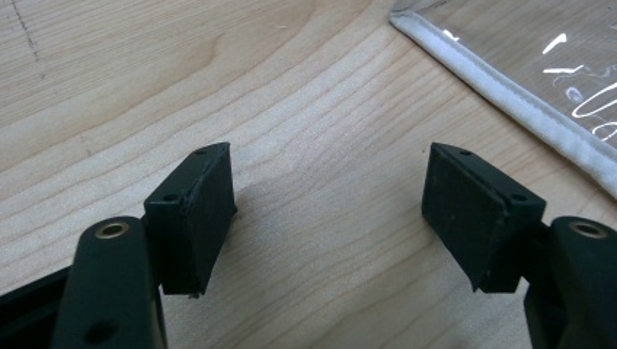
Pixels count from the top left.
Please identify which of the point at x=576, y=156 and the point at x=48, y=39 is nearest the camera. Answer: The point at x=576, y=156.
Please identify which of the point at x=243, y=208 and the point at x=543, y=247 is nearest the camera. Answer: The point at x=543, y=247.
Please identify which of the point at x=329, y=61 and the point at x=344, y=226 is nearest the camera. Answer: The point at x=344, y=226.
